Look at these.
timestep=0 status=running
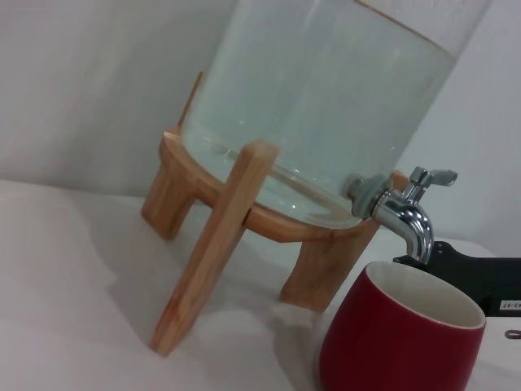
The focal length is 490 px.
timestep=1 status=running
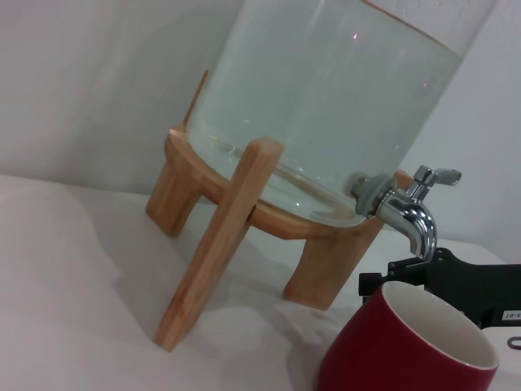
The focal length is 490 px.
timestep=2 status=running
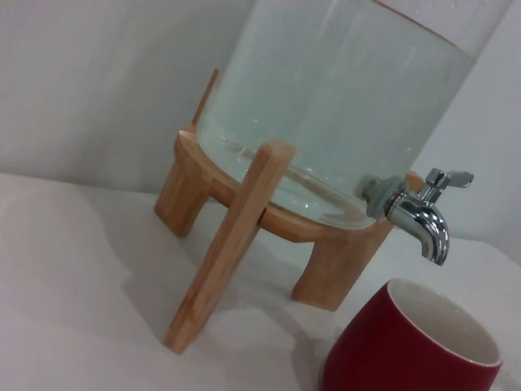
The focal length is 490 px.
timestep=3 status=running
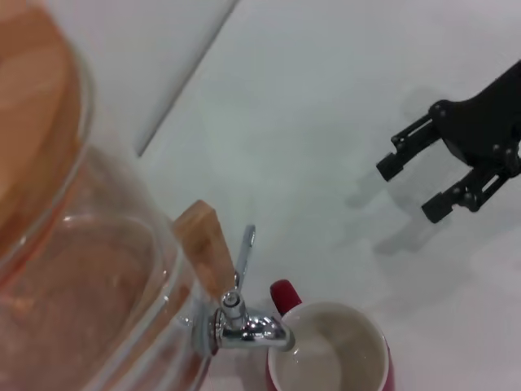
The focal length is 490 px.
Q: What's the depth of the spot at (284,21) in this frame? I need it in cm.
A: 59.6 cm
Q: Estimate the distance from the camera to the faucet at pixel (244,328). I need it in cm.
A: 26.7 cm
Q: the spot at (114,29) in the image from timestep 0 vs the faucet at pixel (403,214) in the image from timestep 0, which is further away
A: the spot at (114,29) in the image from timestep 0
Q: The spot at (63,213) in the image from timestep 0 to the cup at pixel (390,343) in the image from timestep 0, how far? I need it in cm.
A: 24.9 cm
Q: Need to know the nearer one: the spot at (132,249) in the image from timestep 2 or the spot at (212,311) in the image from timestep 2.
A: the spot at (212,311) in the image from timestep 2
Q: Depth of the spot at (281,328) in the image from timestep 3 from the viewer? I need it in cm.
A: 27.5 cm
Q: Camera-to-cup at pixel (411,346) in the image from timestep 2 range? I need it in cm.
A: 26.0 cm
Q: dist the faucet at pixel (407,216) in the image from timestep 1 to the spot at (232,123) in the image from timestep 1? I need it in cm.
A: 11.9 cm
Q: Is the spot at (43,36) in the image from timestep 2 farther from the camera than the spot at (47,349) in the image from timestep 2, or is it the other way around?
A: the spot at (43,36) in the image from timestep 2
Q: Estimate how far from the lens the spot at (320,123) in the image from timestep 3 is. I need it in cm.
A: 50.2 cm
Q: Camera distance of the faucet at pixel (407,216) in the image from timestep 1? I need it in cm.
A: 29.3 cm
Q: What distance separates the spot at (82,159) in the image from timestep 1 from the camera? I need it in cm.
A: 41.3 cm
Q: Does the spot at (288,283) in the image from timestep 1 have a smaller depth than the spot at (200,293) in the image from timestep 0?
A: no
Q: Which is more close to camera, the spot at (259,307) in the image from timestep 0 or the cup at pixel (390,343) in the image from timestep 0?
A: the cup at pixel (390,343) in the image from timestep 0
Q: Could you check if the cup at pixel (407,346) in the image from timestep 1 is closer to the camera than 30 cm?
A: yes
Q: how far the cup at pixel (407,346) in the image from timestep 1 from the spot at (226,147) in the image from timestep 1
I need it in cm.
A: 15.6 cm
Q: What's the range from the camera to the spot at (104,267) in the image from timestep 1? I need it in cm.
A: 33.0 cm
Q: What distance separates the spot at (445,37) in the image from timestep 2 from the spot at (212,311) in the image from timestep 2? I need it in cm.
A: 20.6 cm
